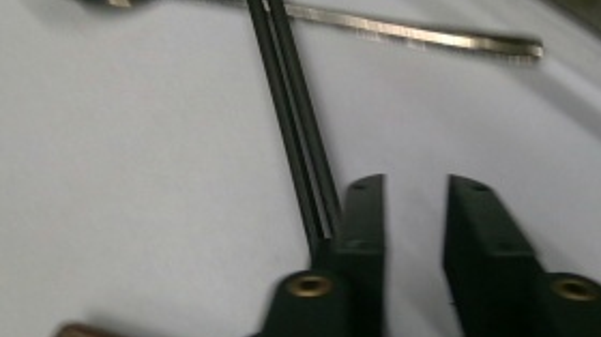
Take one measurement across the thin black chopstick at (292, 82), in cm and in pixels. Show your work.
True size ~ 1.1 cm
Edge pixels: (271, 88), (304, 79)
Size in the image = sqrt((304 - 271)**2 + (88 - 79)**2) = 34 px
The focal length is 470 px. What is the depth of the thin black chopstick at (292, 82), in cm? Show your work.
Depth = focal length * true size / size in the image = 470 * 1.1 / 34 = 15.2 cm
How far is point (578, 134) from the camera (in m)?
0.143
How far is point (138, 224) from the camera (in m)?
0.136
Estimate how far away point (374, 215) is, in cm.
8.4
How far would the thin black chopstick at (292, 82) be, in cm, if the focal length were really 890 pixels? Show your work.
Depth = focal length * true size / size in the image = 890 * 1.1 / 34 = 28.8 cm
